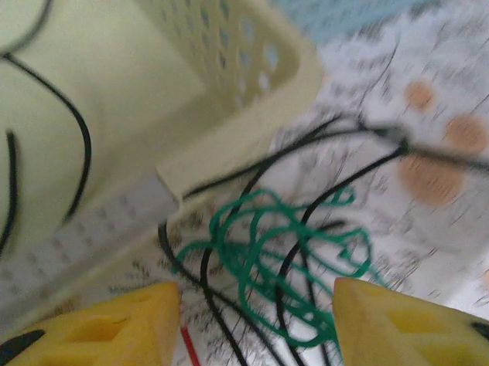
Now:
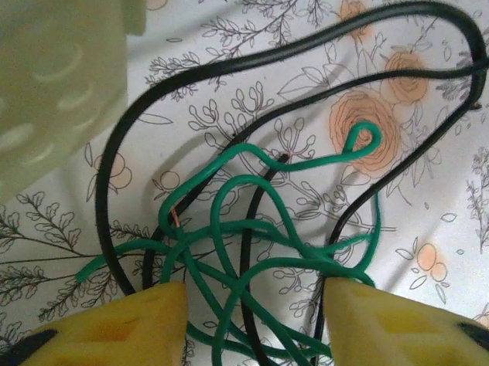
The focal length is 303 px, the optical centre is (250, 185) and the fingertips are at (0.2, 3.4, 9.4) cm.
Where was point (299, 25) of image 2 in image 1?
[373, 101]
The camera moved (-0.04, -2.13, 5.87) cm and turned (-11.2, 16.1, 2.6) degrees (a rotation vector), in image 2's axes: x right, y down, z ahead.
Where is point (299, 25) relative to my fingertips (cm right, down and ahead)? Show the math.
In image 1: (373, 101)
Lens distortion: small, but there's too little parallax to triangulate reliably
Depth by eye ~ 13.2 cm
Right of the camera = (x - centre x) * depth / focal length = (299 - 250) * 13.2 / 303 = 2.1 cm
Down from the camera = (y - centre y) * depth / focal length = (25 - 185) * 13.2 / 303 = -7.0 cm
From the fingertips = (right, down, depth) - fingertips = (2.1, -7.0, 13.2) - (0.2, 3.4, 9.4) = (1.9, -10.4, 3.8) cm
Would closing now pinch that exact spot? no
